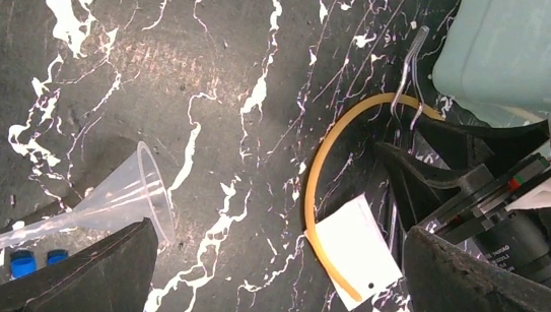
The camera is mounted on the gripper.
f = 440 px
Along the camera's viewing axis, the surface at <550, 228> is 27 cm out.
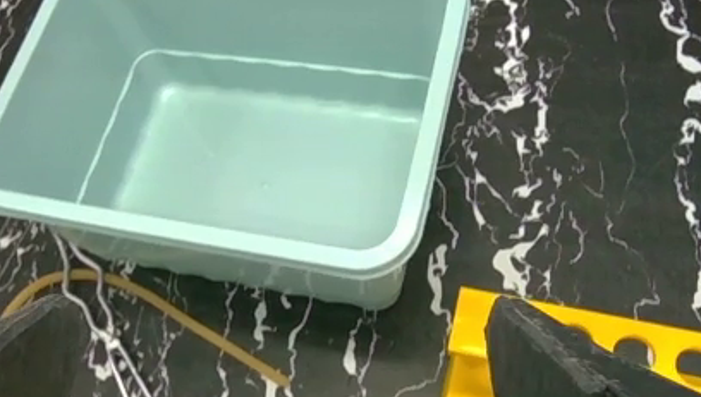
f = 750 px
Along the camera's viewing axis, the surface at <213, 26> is 57 cm out.
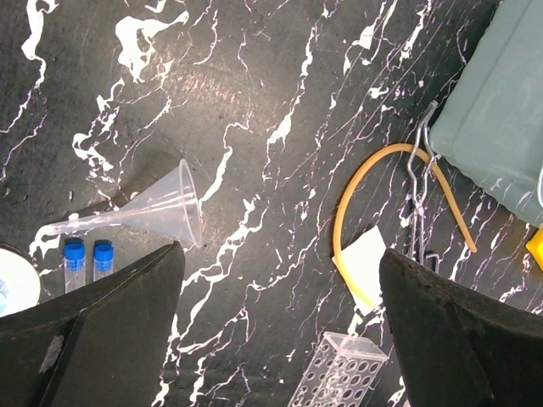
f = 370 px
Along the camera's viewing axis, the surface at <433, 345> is 9 cm out.
